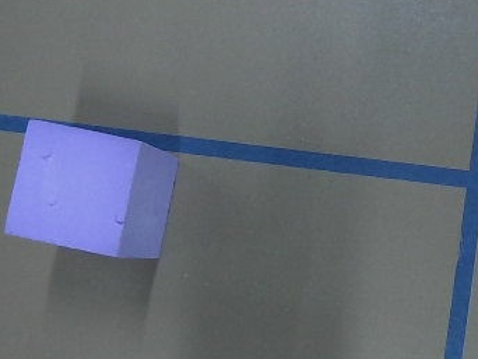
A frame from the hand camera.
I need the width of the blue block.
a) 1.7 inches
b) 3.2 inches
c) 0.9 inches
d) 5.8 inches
b
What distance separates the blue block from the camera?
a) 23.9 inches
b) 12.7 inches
b
